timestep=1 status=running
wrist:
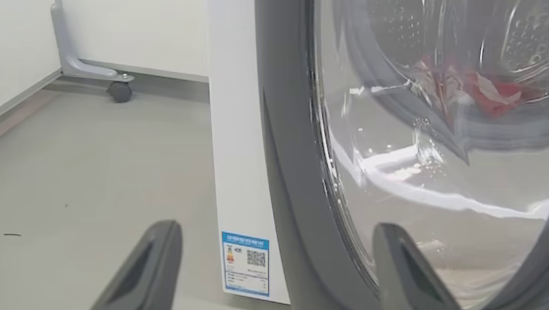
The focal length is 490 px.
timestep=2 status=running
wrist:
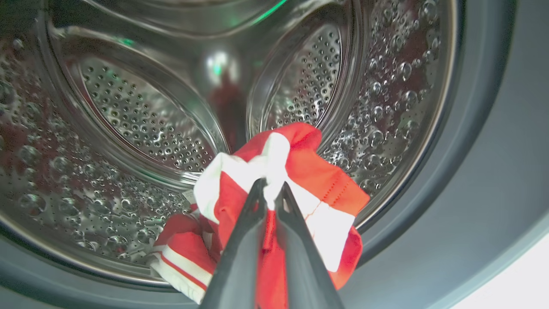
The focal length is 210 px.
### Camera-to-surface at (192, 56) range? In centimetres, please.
29.6 cm

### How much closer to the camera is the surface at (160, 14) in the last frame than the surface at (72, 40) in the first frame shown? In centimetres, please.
90.0 cm

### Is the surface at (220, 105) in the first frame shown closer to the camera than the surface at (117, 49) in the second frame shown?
Nope

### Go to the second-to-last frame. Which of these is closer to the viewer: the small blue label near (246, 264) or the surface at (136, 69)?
The small blue label near (246, 264)

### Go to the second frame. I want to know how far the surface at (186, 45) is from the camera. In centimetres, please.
28.5 cm

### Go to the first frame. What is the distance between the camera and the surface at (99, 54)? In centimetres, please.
115.9 cm

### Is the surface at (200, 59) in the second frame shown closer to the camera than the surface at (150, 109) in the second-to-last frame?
Yep

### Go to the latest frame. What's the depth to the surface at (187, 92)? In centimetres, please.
33.2 cm

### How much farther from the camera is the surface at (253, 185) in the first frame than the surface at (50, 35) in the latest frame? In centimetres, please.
30.6 cm

